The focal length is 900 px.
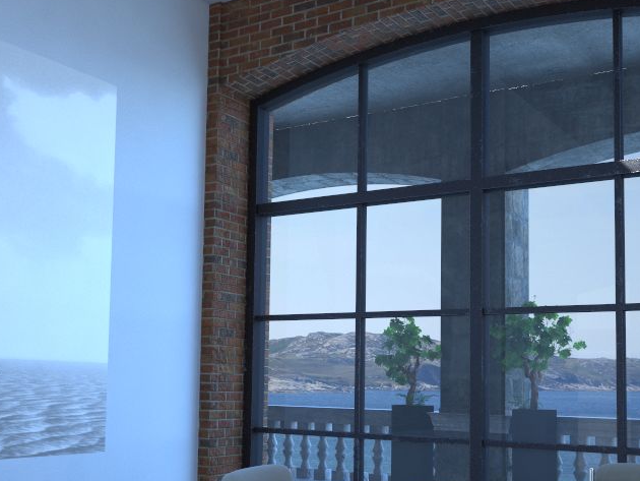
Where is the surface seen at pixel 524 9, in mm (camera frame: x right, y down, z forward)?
(1281, -1445, 5944)

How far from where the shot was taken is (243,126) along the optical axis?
22.6 ft

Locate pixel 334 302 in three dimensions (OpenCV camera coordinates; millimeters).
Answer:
(104, 444, 6449)

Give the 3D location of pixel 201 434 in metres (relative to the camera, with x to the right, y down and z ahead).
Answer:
(-0.84, 1.38, 6.30)

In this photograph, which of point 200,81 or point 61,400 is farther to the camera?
point 200,81

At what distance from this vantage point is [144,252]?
598 centimetres

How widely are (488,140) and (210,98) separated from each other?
2.04 m

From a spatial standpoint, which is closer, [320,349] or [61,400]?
[61,400]

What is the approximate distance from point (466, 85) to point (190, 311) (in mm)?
2427

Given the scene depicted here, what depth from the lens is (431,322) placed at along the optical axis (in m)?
6.04

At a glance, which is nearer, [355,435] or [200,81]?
[355,435]

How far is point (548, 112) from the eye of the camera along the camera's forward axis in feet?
19.2

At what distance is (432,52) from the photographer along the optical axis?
634 cm

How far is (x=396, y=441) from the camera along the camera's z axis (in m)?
6.04

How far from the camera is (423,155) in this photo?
20.5ft

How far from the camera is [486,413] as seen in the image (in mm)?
5759

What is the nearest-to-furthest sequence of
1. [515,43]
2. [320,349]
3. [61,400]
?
1. [61,400]
2. [515,43]
3. [320,349]

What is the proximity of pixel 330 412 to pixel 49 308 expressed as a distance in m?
2.18

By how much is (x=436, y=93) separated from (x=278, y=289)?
5.87 ft

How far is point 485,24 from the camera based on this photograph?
607 centimetres

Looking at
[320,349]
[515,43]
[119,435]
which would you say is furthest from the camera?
[320,349]

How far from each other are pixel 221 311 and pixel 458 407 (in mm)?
1817

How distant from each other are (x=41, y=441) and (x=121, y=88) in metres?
2.34
